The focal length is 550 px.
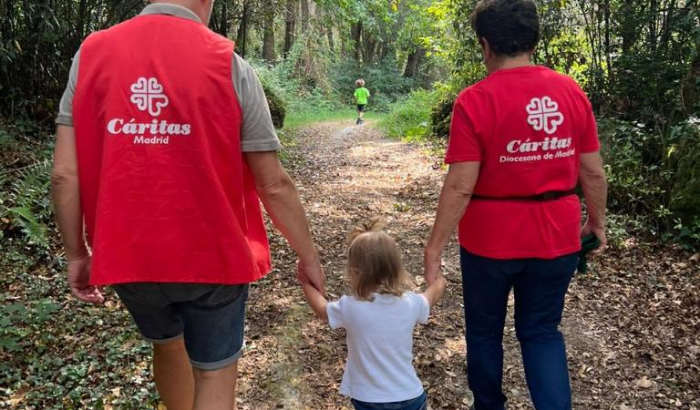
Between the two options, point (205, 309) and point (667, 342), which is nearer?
point (205, 309)

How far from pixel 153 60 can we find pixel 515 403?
2876 mm

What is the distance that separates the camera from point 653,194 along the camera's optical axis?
5.96 meters

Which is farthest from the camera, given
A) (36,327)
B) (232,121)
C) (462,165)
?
(36,327)

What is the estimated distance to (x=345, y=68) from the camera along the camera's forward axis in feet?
109

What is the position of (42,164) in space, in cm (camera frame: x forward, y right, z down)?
(541, -301, -40)

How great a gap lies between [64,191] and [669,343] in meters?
4.10

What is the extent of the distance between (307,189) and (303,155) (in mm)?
3193

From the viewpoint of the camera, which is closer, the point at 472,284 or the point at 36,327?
the point at 472,284

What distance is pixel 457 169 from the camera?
252cm

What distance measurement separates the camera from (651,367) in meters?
3.79

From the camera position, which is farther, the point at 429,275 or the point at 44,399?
the point at 44,399

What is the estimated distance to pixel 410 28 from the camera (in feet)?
76.6

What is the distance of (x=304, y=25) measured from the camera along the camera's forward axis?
19.8m

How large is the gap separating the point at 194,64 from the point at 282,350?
2538mm

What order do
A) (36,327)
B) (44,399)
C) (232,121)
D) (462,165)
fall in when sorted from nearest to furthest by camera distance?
1. (232,121)
2. (462,165)
3. (44,399)
4. (36,327)

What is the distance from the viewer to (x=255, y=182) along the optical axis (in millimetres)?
2178

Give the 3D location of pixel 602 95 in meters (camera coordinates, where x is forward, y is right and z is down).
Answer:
(7.92, 3.61, -1.58)

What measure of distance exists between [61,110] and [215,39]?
2.05ft

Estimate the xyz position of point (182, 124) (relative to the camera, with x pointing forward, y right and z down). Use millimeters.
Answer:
(1904, -577, -278)

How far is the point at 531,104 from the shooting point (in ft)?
8.05

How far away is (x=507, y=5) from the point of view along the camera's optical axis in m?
2.42

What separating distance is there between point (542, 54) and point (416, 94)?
10.1 metres
